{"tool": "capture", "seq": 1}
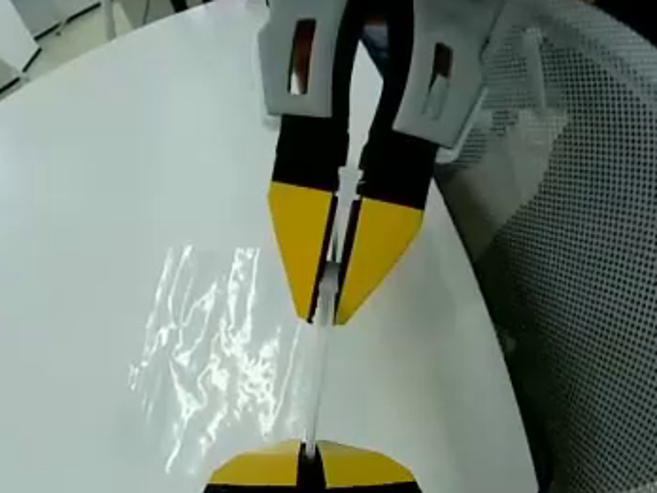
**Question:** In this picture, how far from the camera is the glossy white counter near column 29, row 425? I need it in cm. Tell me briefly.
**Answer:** Approximately 23.7cm.

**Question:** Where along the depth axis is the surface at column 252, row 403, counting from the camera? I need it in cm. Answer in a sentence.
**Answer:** The depth is 23.5cm.

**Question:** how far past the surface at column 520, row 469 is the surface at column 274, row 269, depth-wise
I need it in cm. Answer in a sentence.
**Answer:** The gap is 10.0cm.

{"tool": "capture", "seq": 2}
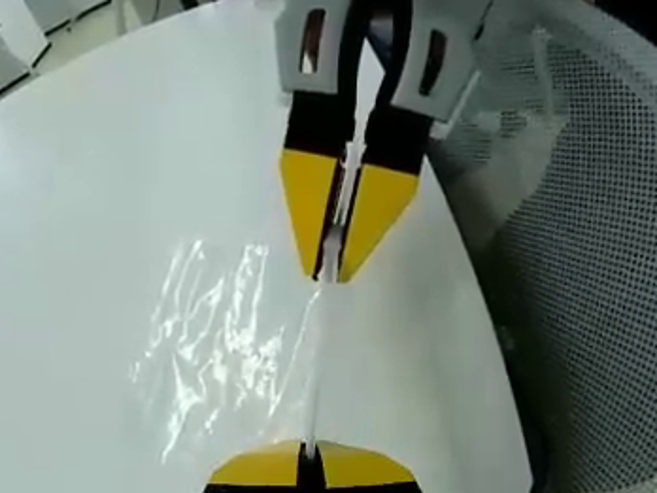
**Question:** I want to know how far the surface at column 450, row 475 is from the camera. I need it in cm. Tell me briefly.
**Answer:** Looks like 19.5cm.

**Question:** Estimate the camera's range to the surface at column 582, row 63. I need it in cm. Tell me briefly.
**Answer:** Approximately 19.4cm.

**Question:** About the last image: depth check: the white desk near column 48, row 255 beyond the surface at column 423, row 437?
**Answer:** Yes.

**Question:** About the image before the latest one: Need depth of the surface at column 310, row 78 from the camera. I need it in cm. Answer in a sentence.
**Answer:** It's about 12.1cm away.

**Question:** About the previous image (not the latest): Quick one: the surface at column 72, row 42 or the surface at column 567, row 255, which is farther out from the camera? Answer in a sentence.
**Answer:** The surface at column 72, row 42 lies farther out.

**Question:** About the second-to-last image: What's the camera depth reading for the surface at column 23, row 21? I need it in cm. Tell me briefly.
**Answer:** Around 317.3cm.

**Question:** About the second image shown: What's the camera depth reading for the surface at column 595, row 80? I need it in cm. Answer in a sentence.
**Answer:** That's 18.9cm.

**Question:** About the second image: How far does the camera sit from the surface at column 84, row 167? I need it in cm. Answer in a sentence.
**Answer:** I'd say 41.3cm.

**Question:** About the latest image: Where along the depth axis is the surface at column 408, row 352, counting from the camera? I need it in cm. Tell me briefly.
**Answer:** 24.2cm, roughly.

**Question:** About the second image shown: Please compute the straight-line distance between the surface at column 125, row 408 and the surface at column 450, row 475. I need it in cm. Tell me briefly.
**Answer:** roughly 22.2cm

